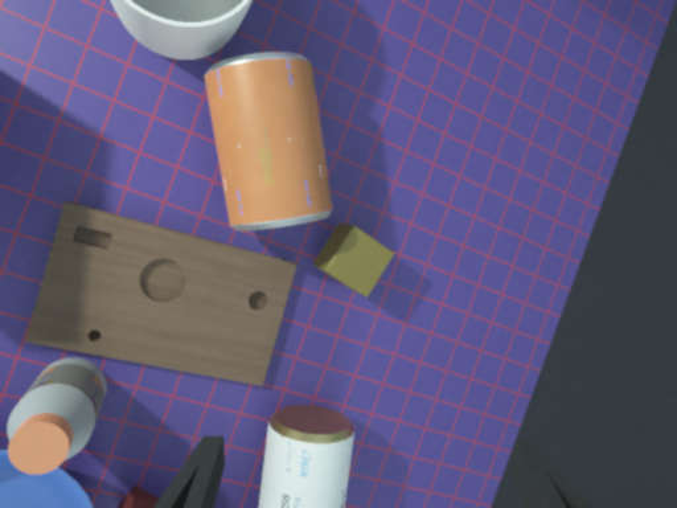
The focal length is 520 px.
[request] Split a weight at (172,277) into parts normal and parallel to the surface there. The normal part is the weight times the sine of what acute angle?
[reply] approximately 90 degrees
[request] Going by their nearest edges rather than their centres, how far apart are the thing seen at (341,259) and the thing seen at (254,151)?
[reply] approximately 0.8 inches
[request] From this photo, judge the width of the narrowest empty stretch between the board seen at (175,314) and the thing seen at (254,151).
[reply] approximately 0.7 inches
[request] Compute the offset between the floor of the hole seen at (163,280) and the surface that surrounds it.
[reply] approximately 0.2 inches
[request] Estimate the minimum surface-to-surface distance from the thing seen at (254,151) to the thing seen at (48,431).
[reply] approximately 5.5 inches
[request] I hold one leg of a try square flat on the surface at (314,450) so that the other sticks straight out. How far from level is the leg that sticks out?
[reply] approximately 79 degrees
